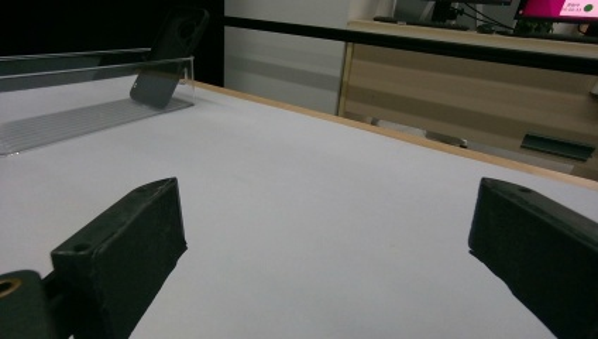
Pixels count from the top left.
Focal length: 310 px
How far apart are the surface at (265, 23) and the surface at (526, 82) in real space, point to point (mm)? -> It comes to 1032 millimeters.
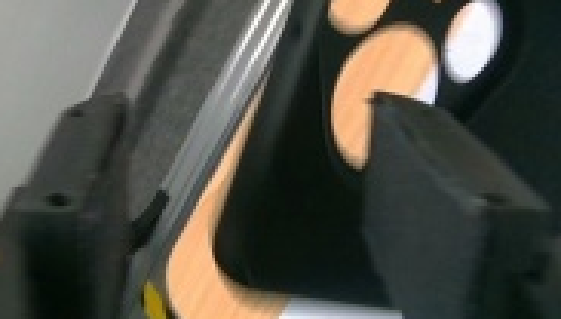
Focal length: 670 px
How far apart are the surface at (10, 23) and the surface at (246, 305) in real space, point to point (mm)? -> It comes to 1028 millimeters.
